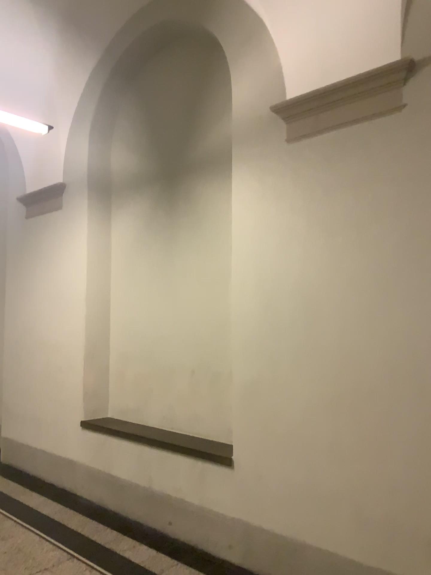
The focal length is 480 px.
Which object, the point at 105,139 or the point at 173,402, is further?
the point at 105,139

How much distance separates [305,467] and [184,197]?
7.85 ft

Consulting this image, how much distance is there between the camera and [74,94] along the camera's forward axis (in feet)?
16.3

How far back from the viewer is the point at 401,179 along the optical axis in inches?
102

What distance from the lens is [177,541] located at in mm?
3547

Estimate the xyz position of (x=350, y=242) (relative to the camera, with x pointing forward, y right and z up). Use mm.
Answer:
(2795, 796, 227)

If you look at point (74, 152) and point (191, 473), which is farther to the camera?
point (74, 152)

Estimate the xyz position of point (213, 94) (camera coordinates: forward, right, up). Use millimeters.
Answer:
(3986, -11, 1564)

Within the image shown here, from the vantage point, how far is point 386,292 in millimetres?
2631

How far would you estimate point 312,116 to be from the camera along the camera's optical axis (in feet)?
9.82

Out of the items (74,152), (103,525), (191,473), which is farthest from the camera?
(74,152)

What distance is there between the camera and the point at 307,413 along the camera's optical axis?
291 cm

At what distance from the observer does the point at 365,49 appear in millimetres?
2791

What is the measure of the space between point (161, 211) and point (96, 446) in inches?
87.5

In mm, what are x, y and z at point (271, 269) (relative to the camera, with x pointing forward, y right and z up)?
(3150, 378, 77)

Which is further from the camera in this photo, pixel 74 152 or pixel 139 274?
pixel 74 152

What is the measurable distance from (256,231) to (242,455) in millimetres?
1520

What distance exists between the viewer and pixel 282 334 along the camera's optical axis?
3.07 meters

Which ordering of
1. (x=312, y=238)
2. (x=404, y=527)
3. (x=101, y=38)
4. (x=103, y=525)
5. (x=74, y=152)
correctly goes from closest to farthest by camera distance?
(x=404, y=527) → (x=312, y=238) → (x=103, y=525) → (x=101, y=38) → (x=74, y=152)

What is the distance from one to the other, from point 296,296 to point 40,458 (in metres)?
3.43

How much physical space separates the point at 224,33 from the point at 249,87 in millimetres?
600

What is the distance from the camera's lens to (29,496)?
4.37m

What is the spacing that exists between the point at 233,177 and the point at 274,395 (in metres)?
1.52
